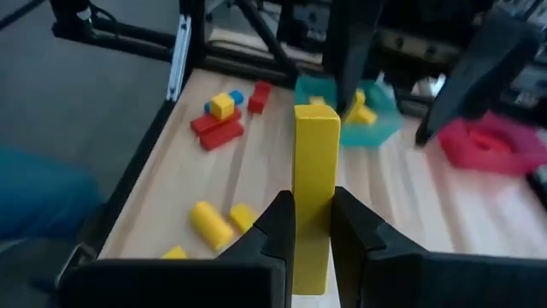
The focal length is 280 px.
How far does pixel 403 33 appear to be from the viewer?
173 millimetres

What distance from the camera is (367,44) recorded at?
15.5cm

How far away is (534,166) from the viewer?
54.9 centimetres

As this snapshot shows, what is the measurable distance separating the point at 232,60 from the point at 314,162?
55.8 centimetres

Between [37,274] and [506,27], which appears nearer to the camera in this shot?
[506,27]

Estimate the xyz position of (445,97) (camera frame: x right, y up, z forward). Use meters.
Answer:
(0.079, 0.028, 0.130)

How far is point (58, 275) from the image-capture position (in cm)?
26.2

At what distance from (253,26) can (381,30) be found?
375 millimetres

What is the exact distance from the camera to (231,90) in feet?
1.841

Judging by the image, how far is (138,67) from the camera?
1.744 meters

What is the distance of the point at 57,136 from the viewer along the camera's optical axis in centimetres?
133.1

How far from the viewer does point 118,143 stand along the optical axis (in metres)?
1.375

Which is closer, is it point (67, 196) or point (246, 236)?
point (246, 236)

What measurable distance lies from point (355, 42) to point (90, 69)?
1.944 meters

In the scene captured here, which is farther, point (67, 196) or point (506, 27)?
point (67, 196)

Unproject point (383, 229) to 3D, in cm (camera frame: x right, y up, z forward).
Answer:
(2.8, -1.9, 7.2)

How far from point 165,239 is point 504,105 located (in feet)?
1.212

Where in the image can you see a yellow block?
[315,183]
